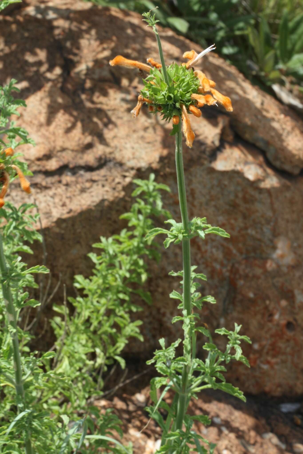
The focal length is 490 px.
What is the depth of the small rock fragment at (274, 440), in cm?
319.7
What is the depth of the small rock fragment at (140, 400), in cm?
317.2
